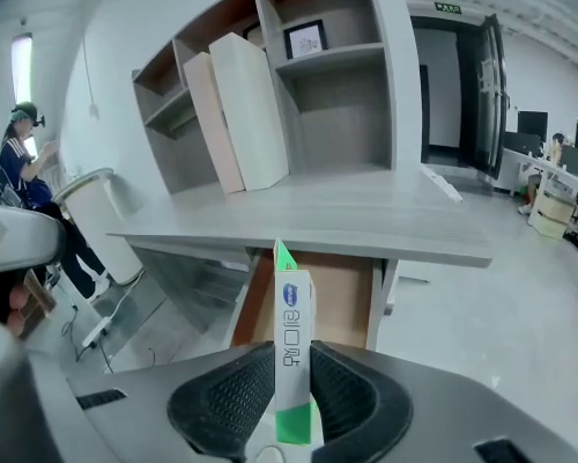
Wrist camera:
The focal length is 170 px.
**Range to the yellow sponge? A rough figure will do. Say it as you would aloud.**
no yellow sponge in this image

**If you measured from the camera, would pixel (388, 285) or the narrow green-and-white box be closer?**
the narrow green-and-white box

